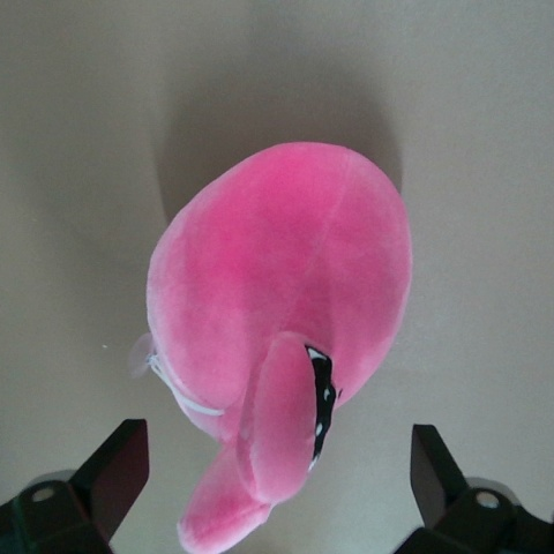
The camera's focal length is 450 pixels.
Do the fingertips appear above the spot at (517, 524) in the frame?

Yes.

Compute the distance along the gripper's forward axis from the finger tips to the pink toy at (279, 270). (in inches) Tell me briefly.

Roughly 1.3 in.

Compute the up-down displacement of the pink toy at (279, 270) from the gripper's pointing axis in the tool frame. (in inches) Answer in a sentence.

Go 2.5 in up.

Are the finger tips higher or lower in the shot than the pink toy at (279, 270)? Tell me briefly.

The finger tips are lower in the shot.

